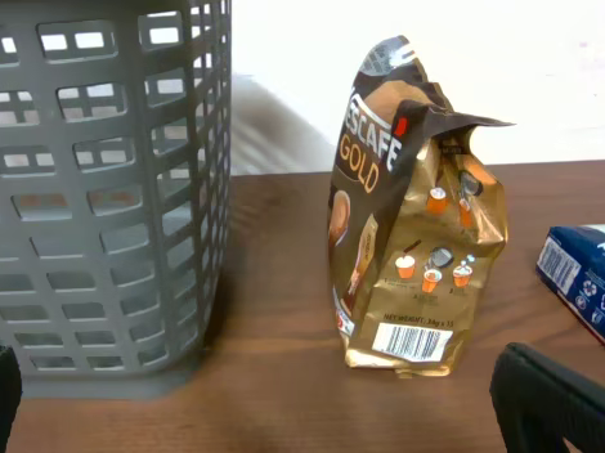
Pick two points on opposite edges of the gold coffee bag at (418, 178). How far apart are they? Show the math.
Actual size ≈ 24.0 cm
Opposite edges: (412, 375), (422, 66)
Size in the image = √((422 − 412)² + (375 − 66)²) = 309 px
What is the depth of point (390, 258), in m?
0.257
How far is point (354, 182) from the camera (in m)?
0.318
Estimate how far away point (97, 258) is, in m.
0.206
